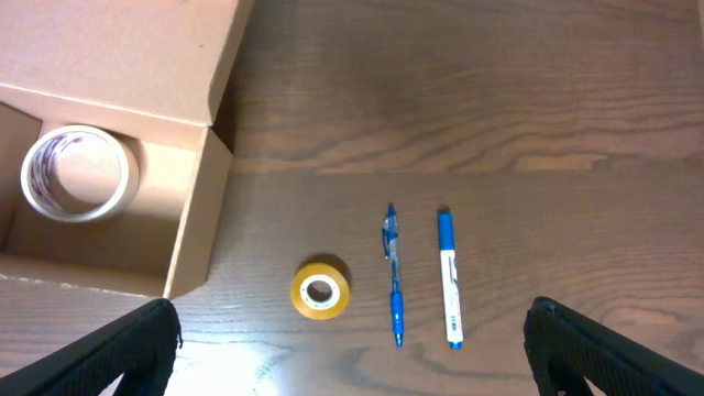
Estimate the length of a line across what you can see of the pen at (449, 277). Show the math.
True span ≈ 14.2 cm
Endpoints: (443, 211), (456, 349)
Span in the image = √((456 − 443)² + (349 − 211)²) = 139 px
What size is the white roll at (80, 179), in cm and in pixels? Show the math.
True span ≈ 9.0 cm
Endpoints: (80, 125), (80, 222)
Span in the image = 222 − 125 = 97 px
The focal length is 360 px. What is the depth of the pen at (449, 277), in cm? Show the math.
Distance from the camera = focal length × true span ÷ span in the image = 360 × 14.2 ÷ 139 = 36.8 cm
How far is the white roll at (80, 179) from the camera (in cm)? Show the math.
Distance from the camera = focal length × true span ÷ span in the image = 360 × 9.0 ÷ 97 = 33.4 cm
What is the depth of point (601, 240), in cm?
40.8
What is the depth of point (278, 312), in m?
0.358
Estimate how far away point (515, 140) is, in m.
0.408
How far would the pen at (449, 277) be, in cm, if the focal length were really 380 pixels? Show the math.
Distance from the camera = focal length × true span ÷ span in the image = 380 × 14.2 ÷ 139 = 38.8 cm
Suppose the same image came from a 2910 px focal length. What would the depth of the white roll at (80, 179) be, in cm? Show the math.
Distance from the camera = focal length × true span ÷ span in the image = 2910 × 9.0 ÷ 97 = 270.0 cm
